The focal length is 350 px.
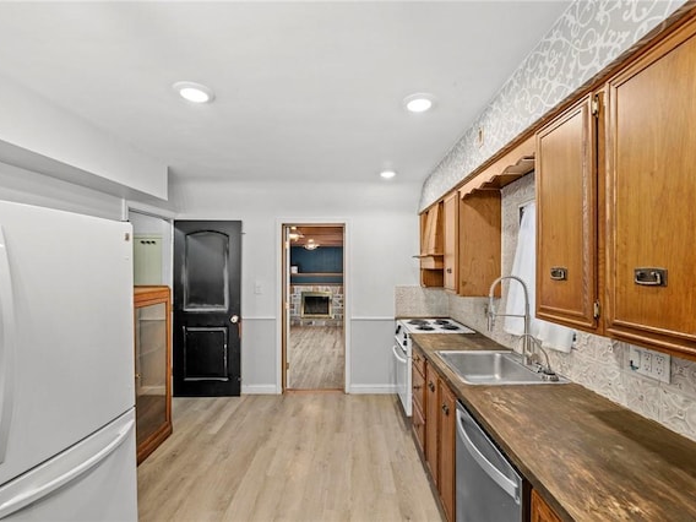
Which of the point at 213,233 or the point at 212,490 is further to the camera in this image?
the point at 213,233

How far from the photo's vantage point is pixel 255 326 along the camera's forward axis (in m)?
4.31

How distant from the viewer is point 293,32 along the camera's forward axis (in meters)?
1.42

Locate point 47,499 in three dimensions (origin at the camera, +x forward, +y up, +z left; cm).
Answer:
(132, -88, 111)

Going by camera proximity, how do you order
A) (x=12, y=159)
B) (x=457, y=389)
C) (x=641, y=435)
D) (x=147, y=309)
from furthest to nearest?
(x=147, y=309)
(x=12, y=159)
(x=457, y=389)
(x=641, y=435)

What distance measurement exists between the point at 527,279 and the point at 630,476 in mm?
1392

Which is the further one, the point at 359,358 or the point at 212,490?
the point at 359,358

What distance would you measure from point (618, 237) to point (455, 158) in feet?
6.07

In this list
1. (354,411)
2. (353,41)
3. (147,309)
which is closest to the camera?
(353,41)

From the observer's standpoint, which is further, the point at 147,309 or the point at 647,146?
the point at 147,309

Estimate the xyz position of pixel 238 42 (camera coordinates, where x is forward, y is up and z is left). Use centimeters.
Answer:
(149, 92, 46)

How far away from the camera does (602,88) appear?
1.16 metres

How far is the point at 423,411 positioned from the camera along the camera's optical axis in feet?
8.55

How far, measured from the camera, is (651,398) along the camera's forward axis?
1330mm

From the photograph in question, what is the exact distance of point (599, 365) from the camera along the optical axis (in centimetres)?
161

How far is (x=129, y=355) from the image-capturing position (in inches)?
71.6

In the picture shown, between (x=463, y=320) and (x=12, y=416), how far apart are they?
338 cm

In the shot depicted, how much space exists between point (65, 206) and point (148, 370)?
1.43 metres

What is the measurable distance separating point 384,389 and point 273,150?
2993mm

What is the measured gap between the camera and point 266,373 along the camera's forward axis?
428 cm

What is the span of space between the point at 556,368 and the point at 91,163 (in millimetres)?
3157

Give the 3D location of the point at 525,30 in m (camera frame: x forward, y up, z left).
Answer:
(1.41, 0.93, -0.71)

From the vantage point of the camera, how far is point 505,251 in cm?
263
